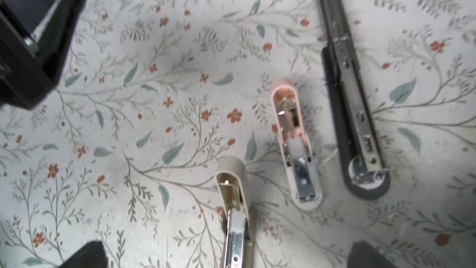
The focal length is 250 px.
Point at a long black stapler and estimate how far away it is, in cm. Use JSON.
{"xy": [343, 80], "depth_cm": 24.0}
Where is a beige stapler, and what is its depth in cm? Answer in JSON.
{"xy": [234, 224], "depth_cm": 22.7}
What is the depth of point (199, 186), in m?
0.269
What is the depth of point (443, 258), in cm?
19.1
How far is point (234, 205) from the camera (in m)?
0.224
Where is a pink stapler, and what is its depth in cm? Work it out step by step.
Pixel: (295, 143)
Edge pixels: (278, 81), (311, 210)
Apparent size = √((311 - 278)² + (210 - 81)²) = 133 px
Real size ≈ 11.3 cm
Depth = focal length × real size / apparent size = 250 × 11.3 / 133 = 21.2 cm
